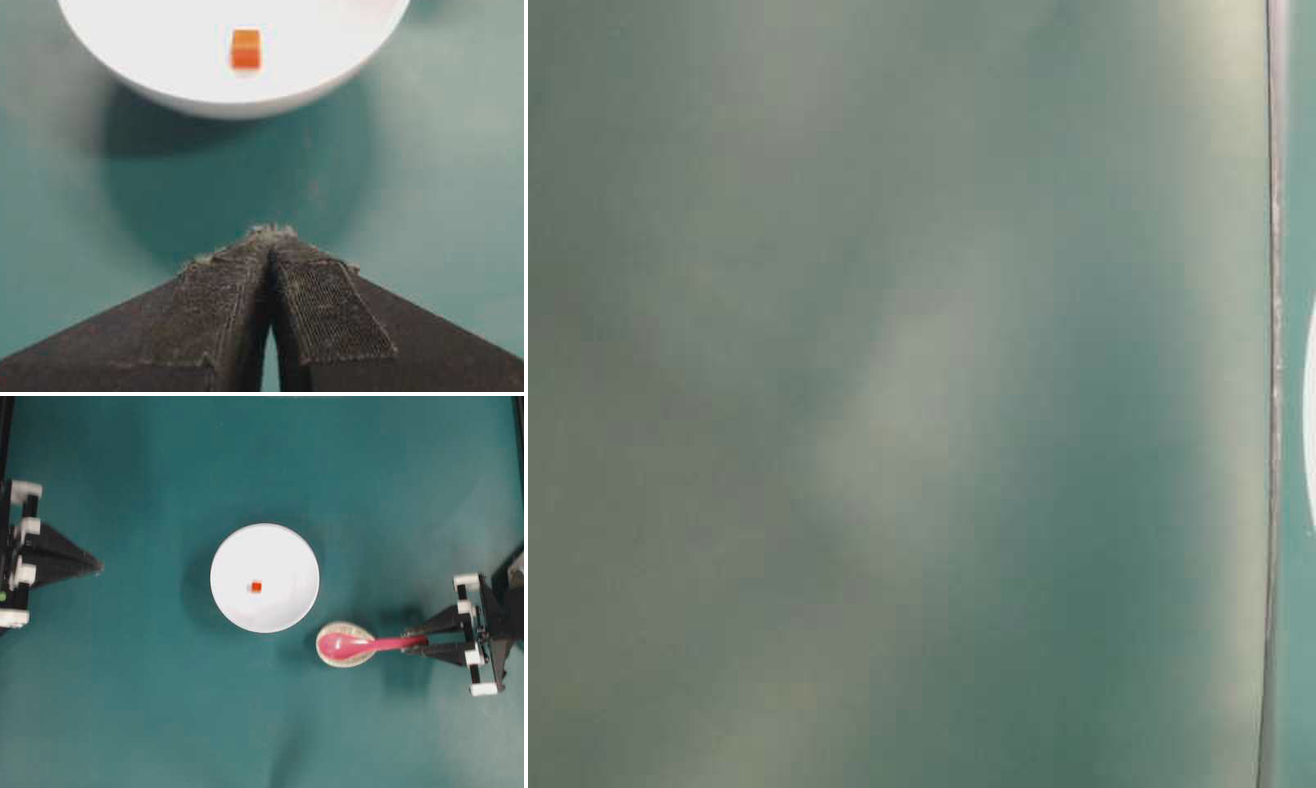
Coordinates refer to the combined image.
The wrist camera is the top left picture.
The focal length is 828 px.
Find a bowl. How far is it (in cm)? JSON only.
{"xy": [122, 36], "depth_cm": 36.7}
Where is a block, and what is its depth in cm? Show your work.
Pixel: (247, 47)
Endpoints: (245, 29), (245, 70)
Apparent size = 70 - 29 = 41 px
True size ≈ 1.9 cm
Distance from the camera = focal length * true size / apparent size = 828 * 1.9 / 41 = 38.4 cm
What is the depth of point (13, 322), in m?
0.331
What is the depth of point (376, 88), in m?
0.397
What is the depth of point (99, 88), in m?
0.396
